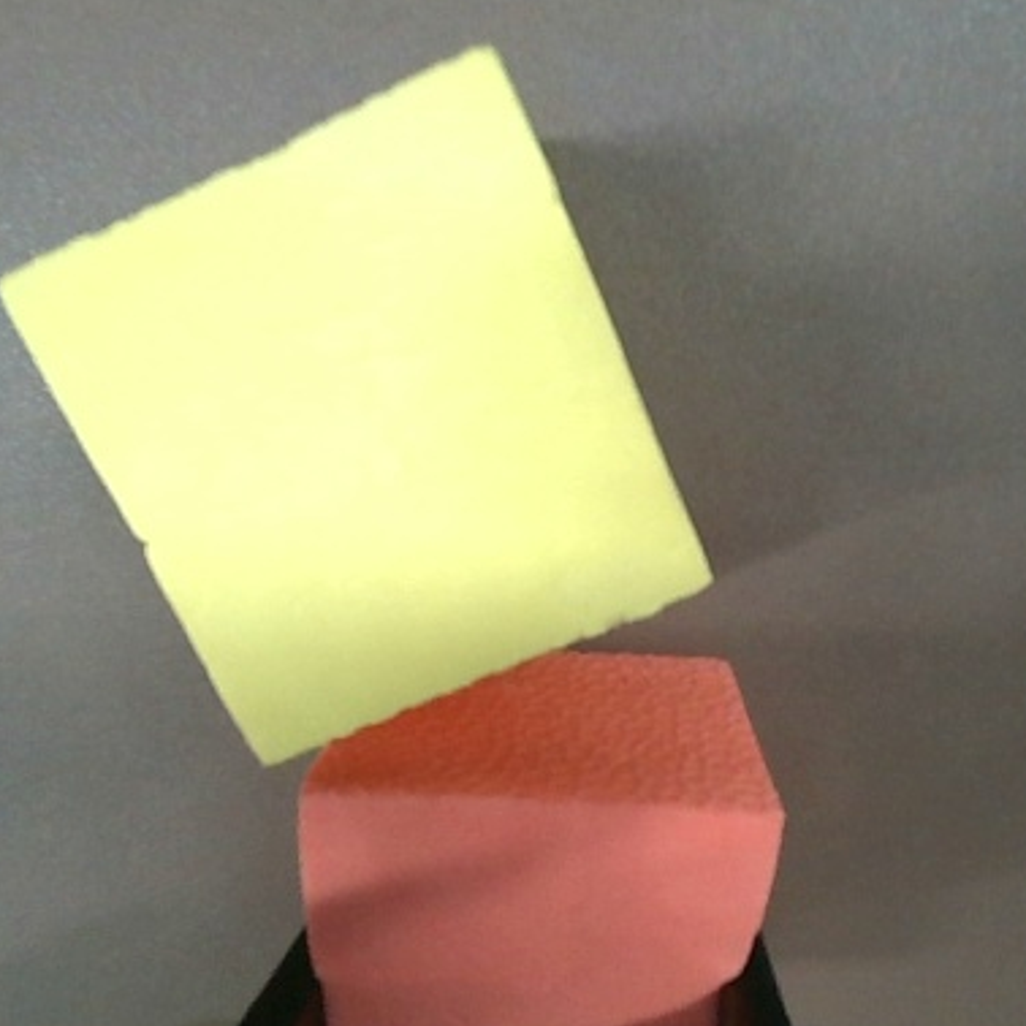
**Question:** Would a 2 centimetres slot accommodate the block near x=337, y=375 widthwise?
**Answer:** Nope

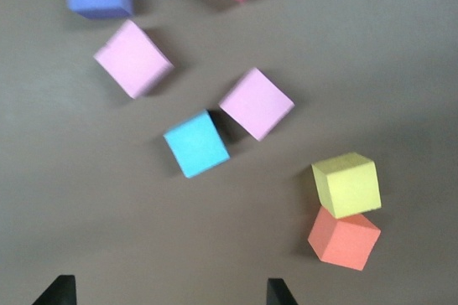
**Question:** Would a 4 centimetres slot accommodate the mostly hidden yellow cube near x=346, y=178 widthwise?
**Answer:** Nope

